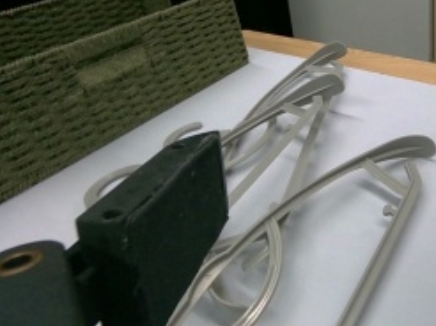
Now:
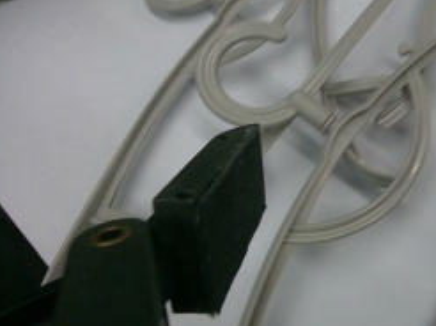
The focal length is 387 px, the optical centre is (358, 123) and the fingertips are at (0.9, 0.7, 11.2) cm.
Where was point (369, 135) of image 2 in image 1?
[240, 279]
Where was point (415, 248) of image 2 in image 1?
out of view
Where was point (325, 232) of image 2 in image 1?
out of view
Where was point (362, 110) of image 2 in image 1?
[224, 254]
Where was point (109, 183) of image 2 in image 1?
out of view
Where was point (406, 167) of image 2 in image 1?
[259, 298]
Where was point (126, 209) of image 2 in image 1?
out of view
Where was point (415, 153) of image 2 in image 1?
[267, 285]
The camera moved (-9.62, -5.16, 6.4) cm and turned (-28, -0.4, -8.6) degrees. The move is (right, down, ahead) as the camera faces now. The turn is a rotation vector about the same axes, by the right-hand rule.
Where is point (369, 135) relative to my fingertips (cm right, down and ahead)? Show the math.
Same point in image 1: (240, 279)
Lens distortion: small
Corrected for the turn = (240, 279) rotated by (28, 0.4, 8.6) degrees = (243, 65)
Parallax in x = 243 - 369 = -126 px
Pixels from centre = 243 - 358 = -115 px
Depth = (focal length * move right - pixels from centre * move ahead) / parallax = (387 * (-9.62) - (-115) * 6.4) / (-126) = (-3722.94 - (-736)) / (-126) = -2986.94 / (-126) = 23.7 cm
Right of the camera = (x - centre x) * depth / focal length = (369 - 358) * 23.7 / 387 = 0.7 cm
Down from the camera = (y - centre y) * depth / focal length = (135 - 123) * 23.7 / 387 = 0.7 cm
From the fingertips = (right, down, depth) - fingertips = (0.7, 0.7, 23.7) - (0.9, 0.7, 11.2) = (-0.2, 0.0, 12.5) cm
Would closing now pinch that exact spot? no
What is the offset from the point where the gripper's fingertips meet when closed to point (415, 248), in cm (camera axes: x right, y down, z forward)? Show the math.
Same point in image 1: out of view, so can't triangulate
Depth ~ 20.9 cm
Right of the camera = (x - centre x) * depth / focal length = (415 - 358) * 20.9 / 387 = 3.1 cm
Down from the camera = (y - centre y) * depth / focal length = (248 - 123) * 20.9 / 387 = 6.8 cm
From the fingertips = (right, down, depth) - fingertips = (3.1, 6.8, 20.9) - (0.9, 0.7, 11.2) = (2.2, 6.1, 9.7) cm
Would closing now pinch that exact spot? no
